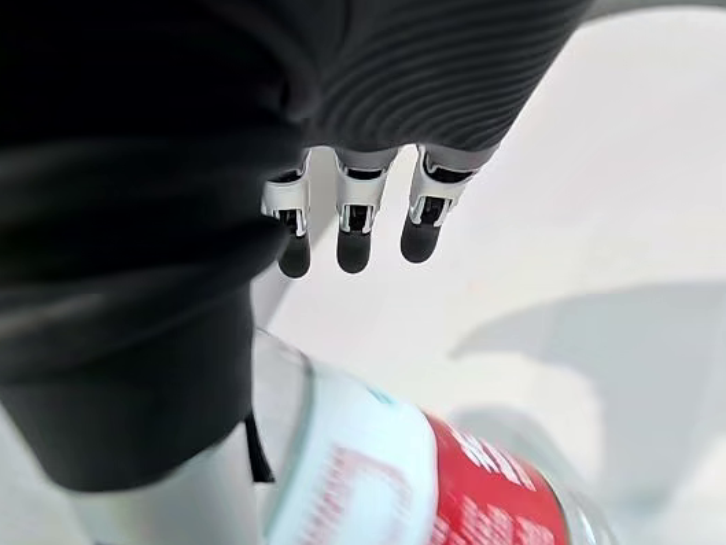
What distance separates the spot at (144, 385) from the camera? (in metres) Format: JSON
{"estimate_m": 0.052}

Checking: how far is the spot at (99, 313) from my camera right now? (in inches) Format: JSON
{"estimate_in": 1.8}

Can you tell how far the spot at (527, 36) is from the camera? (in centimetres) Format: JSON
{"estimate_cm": 6.3}

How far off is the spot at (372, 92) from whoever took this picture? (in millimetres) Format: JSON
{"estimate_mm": 68}

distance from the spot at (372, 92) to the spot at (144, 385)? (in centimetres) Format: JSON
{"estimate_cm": 5.5}

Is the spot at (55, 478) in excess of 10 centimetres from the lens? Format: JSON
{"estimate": false}

